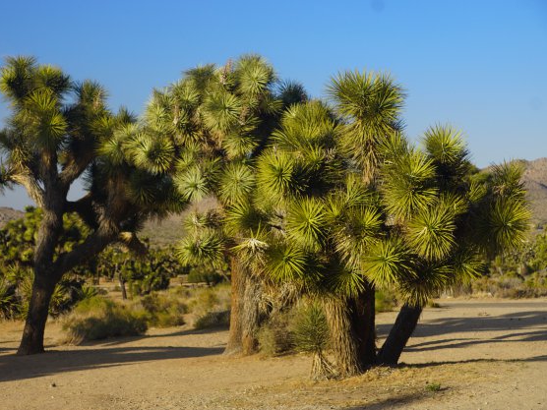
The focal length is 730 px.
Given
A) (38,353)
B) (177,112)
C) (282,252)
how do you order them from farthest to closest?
1. (38,353)
2. (177,112)
3. (282,252)

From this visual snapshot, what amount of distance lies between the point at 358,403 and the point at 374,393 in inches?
28.3

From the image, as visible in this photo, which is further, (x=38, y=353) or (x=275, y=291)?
(x=38, y=353)

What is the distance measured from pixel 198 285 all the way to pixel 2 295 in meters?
21.7

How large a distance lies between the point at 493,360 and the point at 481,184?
11.2ft

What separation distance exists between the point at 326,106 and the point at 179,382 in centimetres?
557

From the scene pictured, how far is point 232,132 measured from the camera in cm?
1479

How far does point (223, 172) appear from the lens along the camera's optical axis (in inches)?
559

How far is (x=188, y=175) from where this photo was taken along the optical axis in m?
14.3

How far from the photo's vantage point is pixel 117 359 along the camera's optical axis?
55.1 ft

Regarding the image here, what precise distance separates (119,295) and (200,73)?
90.5ft

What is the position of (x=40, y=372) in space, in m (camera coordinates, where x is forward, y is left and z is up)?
(14.98, 4.80, -3.45)

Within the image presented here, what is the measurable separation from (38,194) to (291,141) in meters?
8.88

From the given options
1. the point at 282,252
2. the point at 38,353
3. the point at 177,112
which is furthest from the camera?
the point at 38,353

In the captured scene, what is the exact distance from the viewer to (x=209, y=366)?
596 inches

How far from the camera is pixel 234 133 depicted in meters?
14.7

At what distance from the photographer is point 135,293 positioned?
39883 millimetres

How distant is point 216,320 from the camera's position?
2438 cm

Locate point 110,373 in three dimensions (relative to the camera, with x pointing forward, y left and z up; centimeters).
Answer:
(1452, 325, -336)

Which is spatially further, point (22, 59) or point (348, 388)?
point (22, 59)

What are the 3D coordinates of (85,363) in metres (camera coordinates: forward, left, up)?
(16.23, 4.21, -3.54)

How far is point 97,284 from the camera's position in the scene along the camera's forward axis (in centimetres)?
4738

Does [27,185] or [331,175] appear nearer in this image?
[331,175]
